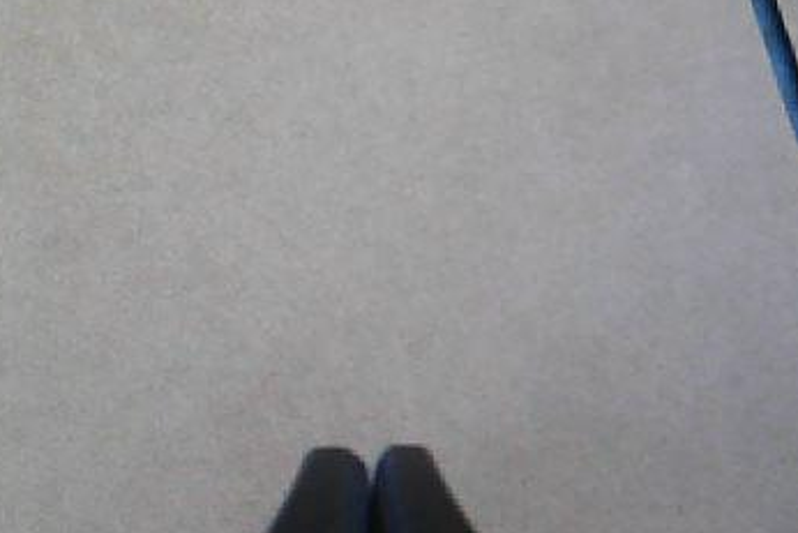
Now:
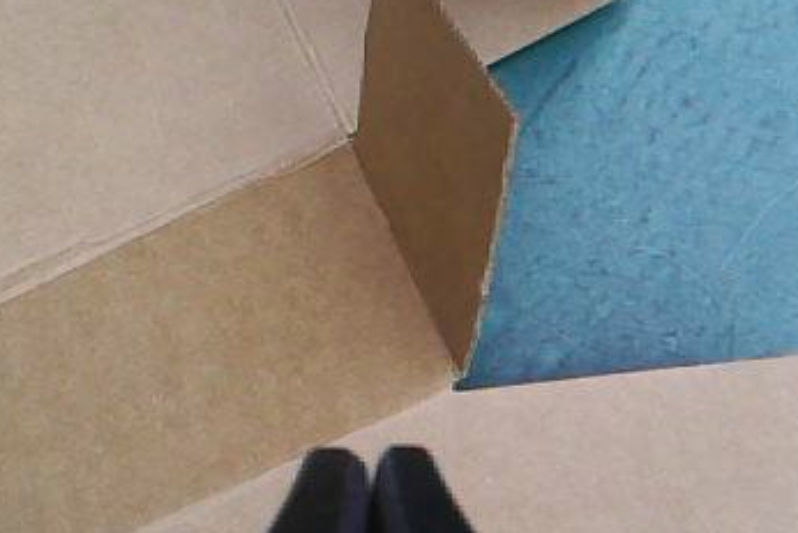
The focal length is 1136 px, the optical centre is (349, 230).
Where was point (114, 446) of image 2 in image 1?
out of view
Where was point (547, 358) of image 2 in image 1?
out of view
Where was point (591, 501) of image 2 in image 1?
out of view
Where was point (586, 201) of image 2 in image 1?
out of view
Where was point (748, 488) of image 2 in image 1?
out of view
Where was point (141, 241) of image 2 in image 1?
out of view
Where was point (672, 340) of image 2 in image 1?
out of view
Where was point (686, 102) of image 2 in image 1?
out of view
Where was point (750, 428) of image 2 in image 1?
out of view
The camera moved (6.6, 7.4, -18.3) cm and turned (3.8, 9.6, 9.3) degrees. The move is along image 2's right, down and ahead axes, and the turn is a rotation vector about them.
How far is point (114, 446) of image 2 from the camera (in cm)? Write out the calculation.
In image 1: out of view, so can't triangulate
Depth by eye ~ 32.6 cm
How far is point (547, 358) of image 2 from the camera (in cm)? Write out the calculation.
In image 1: out of view, so can't triangulate
Depth by eye ~ 35.0 cm
